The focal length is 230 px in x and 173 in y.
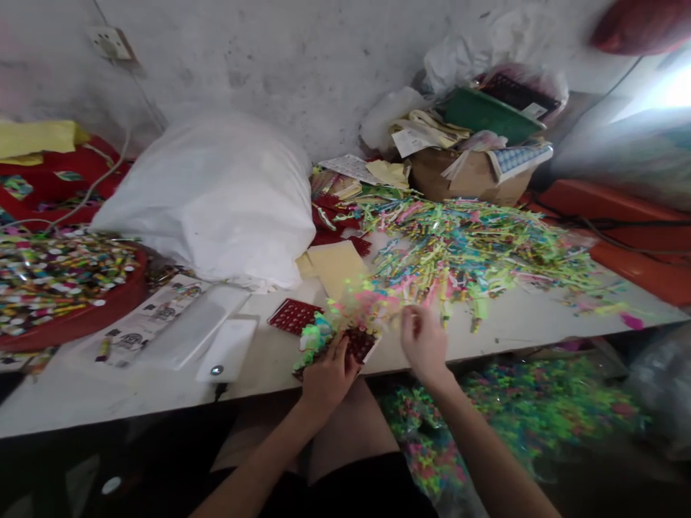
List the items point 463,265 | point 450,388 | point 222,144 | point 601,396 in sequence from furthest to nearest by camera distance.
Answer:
point 601,396 > point 463,265 > point 222,144 > point 450,388

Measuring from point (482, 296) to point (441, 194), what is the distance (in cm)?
54.8

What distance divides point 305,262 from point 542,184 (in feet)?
4.92

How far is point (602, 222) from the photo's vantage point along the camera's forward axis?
98.5cm

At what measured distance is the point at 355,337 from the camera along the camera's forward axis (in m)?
0.51

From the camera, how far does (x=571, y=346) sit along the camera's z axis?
33.18 inches

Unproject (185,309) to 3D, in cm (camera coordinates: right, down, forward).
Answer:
(-36.6, 15.5, 52.9)

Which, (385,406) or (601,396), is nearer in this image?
(385,406)

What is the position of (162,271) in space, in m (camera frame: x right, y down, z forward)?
(-0.483, 0.043, 0.608)

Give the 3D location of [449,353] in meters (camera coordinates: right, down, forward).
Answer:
(0.222, 0.266, 0.476)

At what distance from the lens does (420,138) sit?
77.3 centimetres

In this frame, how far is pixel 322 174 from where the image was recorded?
1.10m

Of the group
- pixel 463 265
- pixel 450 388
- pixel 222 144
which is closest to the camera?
pixel 450 388

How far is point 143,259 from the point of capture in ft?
1.70

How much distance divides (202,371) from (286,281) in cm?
25.2

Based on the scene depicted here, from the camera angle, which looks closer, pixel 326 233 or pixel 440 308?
pixel 440 308

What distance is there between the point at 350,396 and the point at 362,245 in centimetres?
54.1

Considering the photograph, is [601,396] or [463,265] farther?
[601,396]

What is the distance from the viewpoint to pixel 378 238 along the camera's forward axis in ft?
2.75

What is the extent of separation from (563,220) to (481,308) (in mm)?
906

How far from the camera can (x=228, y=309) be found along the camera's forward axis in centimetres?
54.1

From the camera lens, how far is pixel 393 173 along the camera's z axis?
102.4cm

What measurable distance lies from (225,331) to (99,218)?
451 mm
